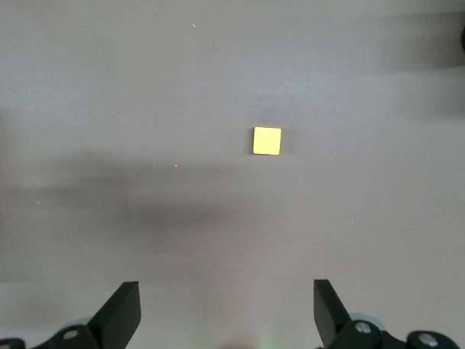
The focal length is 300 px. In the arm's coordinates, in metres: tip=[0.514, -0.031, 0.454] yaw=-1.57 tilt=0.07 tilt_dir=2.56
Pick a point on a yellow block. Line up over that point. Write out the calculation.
Yellow block: at (268, 136)
Where the gripper would land: (247, 168)
Offset right in the image ≈ 0.040 m
Offset up in the image ≈ 0.066 m
Image right, in the arm's axes = (cos(yaw), sin(yaw)) = (cos(-1.57), sin(-1.57)) = (0.001, -1.000)
Image up, in the arm's axes = (-sin(yaw), cos(yaw)) = (1.000, 0.001)
Move = offset right × image right + offset up × image up = 0.040 × (0.001, -1.000) + 0.066 × (1.000, 0.001) = (0.066, -0.040) m
New position = tip + move = (0.514, -0.031) + (0.066, -0.040) = (0.580, -0.071) m
Length of the move = √(0.066² + (-0.040)²) = 0.077 m
Lined up already (within 0.02 m)? 0.077 ≥ 0.02, so no
